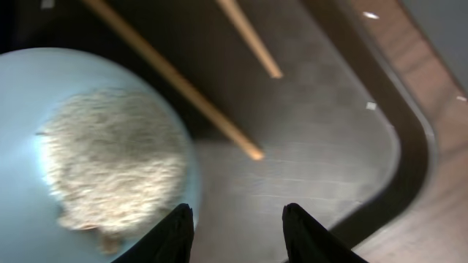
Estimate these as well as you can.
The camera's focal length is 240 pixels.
How far in front of the tool tip does the light blue bowl @ (x=46, y=74) sit along the gripper's pointing direction, ignoring sideways offset?
Answer:
0.047 m
L/R offset to the light blue bowl @ (x=46, y=74) from the tips?
Answer:
left 0.094 m
